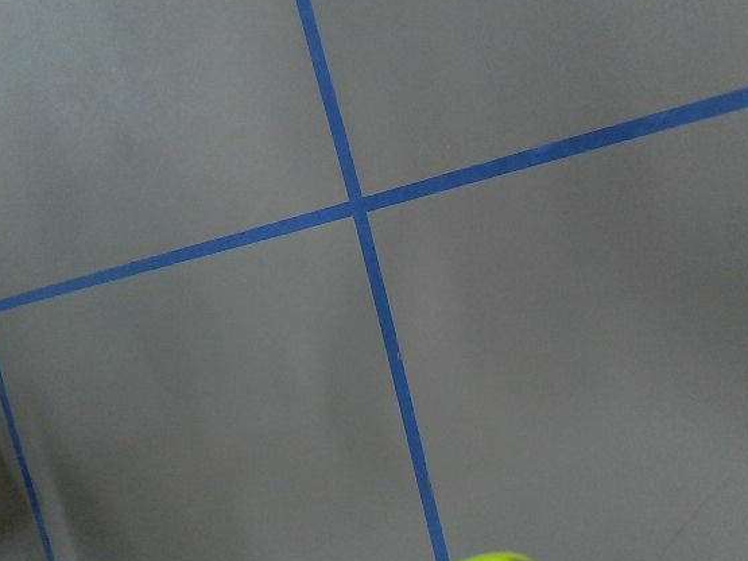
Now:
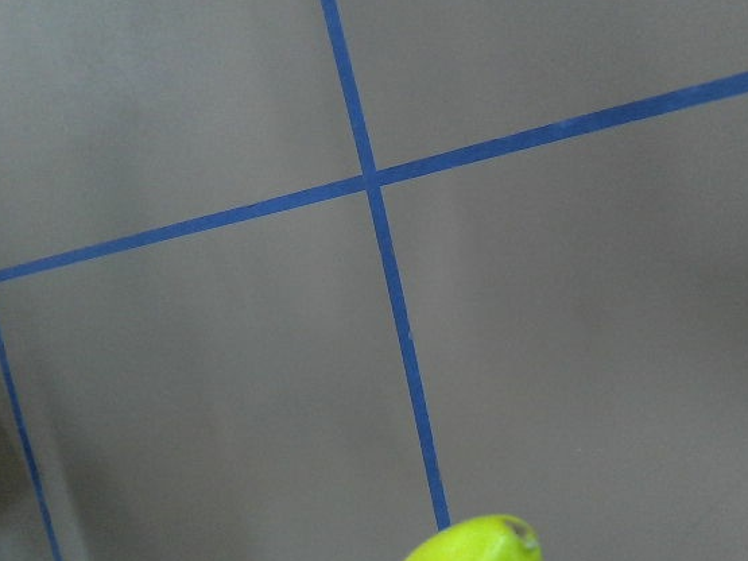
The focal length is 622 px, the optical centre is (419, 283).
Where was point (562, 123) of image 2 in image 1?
[538, 148]
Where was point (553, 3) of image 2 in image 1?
[525, 35]
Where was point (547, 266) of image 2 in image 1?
[529, 285]
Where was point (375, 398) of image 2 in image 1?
[367, 417]
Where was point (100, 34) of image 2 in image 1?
[91, 70]
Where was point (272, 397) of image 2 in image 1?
[267, 418]
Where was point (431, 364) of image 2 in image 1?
[421, 383]
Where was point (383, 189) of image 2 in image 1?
[370, 215]
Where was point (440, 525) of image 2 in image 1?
[433, 537]
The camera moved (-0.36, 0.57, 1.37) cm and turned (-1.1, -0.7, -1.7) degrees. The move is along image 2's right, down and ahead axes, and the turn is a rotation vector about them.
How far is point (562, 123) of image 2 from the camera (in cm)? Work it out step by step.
In image 1: (538, 148)
Lens distortion: small
With the camera's turn undone = (538, 148) rotated by (1.1, 0.7, 1.7) degrees = (551, 139)
Disparity in y = 139 − 123 = 16 px
Pixels from centre = 139 − 283 = -144 px
Depth = (focal length × move down − pixels from centre × move ahead) / disparity = (622 × 0.57 − (-144) × 1.37) / 16 = (354.54 − (-197.28)) / 16 = 551.82 / 16 = 34.5 cm
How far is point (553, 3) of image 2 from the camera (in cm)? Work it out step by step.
In image 1: (525, 35)
Lens distortion: small
With the camera's turn undone = (525, 35) rotated by (1.1, 0.7, 1.7) degrees = (541, 24)
Disparity in y = 24 − 3 = 21 px
Pixels from centre = 24 − 283 = -259 px
Depth = (focal length × move down − pixels from centre × move ahead) / disparity = (622 × 0.57 − (-259) × 1.37) / 21 = (354.54 − (-354.83)) / 21 = 709.37 / 21 = 33.8 cm
